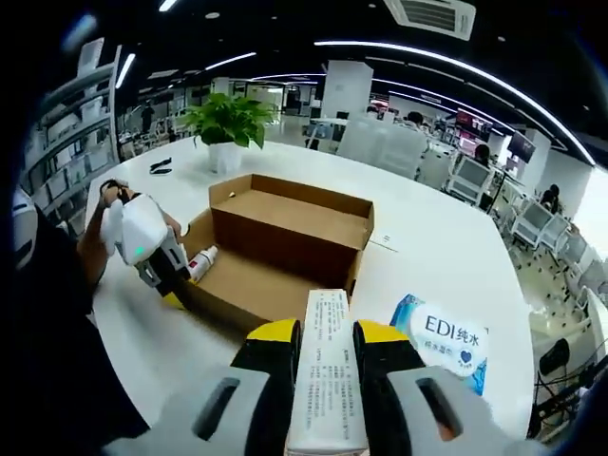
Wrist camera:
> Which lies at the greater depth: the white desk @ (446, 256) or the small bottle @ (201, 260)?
white desk
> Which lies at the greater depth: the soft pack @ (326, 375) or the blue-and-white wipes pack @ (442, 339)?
blue-and-white wipes pack
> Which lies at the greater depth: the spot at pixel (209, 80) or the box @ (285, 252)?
spot at pixel (209, 80)
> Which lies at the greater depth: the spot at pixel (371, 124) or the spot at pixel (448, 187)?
spot at pixel (448, 187)
